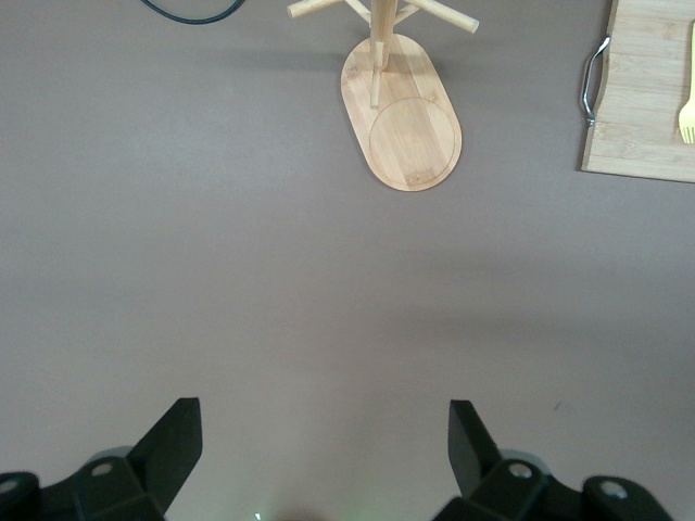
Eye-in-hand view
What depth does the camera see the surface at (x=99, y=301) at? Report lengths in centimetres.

64.3cm

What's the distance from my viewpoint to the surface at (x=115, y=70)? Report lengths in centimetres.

59.0cm

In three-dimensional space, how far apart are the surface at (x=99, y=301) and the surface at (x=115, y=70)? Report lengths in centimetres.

34.0cm

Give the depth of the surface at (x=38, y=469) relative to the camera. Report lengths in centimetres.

68.9cm

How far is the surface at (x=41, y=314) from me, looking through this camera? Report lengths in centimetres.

64.8cm

